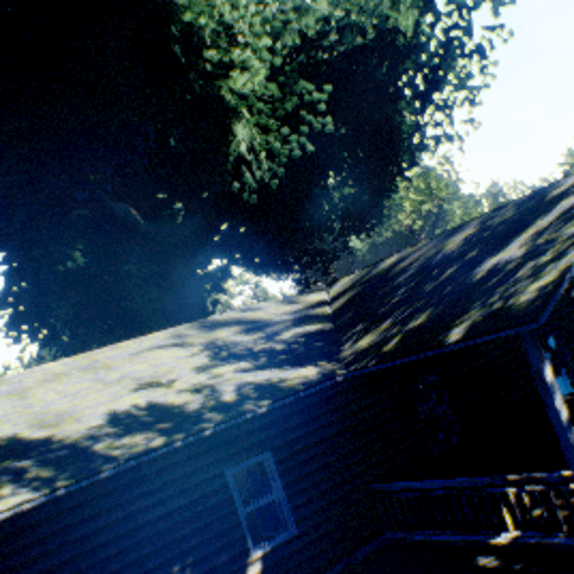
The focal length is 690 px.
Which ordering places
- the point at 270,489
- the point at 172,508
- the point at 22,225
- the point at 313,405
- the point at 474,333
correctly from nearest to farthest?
the point at 474,333, the point at 172,508, the point at 313,405, the point at 270,489, the point at 22,225

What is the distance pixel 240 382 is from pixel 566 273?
6155 mm

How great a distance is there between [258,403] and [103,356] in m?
5.94

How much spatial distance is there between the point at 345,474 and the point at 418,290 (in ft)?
13.3

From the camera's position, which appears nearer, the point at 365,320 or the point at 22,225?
the point at 365,320

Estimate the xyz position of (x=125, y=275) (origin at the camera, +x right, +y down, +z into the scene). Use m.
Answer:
(-6.66, -0.55, 28.54)

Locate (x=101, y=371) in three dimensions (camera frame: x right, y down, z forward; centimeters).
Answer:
(-401, 181, 1509)

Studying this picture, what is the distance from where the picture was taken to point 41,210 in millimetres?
29526

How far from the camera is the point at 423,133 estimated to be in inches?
967

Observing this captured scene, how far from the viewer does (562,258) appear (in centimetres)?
1076

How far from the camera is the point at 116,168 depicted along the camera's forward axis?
2847cm

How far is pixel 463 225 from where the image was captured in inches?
659

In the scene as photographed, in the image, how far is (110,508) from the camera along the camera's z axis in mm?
11220

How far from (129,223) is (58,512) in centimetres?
1558

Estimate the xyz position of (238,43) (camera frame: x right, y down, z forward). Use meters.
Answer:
(-1.31, -6.74, 18.67)

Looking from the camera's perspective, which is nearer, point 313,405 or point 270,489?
point 313,405

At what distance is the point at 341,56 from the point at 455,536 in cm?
1676

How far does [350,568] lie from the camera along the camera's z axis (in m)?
13.4

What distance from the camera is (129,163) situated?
29.4 m

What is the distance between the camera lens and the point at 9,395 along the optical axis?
14240 mm

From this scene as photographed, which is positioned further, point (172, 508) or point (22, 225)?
point (22, 225)

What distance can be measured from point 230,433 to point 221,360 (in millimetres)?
2281

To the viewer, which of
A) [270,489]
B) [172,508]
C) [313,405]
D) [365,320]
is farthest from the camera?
[270,489]
